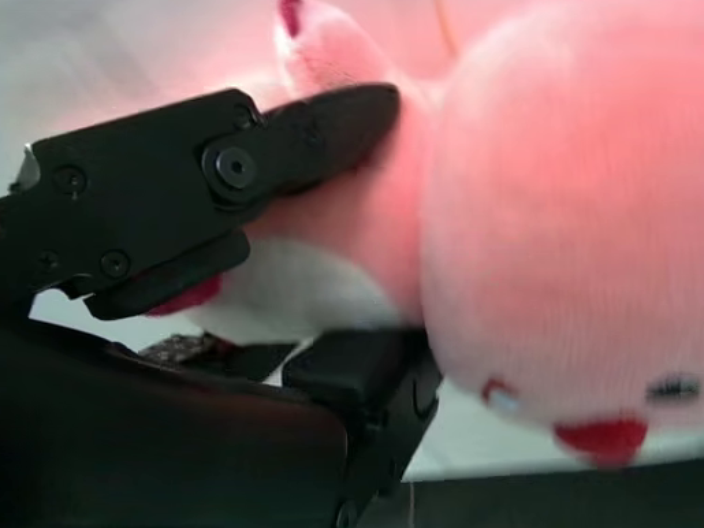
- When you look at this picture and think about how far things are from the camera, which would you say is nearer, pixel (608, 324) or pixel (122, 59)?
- pixel (608, 324)
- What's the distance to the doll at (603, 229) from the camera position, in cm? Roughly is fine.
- 9 centimetres
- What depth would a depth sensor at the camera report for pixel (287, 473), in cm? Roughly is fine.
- 8 centimetres
